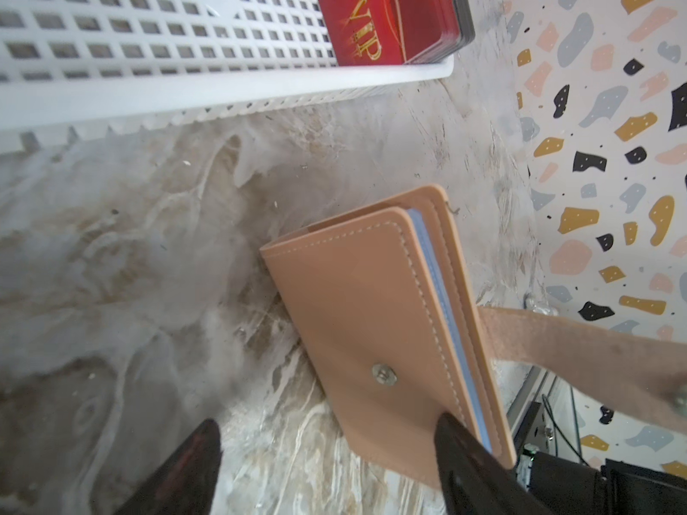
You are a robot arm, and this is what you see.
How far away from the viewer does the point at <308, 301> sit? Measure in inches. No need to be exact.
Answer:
5
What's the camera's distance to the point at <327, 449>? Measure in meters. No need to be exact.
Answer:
0.14
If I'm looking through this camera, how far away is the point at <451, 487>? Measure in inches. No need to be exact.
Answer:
3
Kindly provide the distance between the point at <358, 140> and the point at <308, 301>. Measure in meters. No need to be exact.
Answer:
0.11
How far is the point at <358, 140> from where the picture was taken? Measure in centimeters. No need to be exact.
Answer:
18
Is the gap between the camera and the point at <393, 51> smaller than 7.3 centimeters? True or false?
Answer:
false
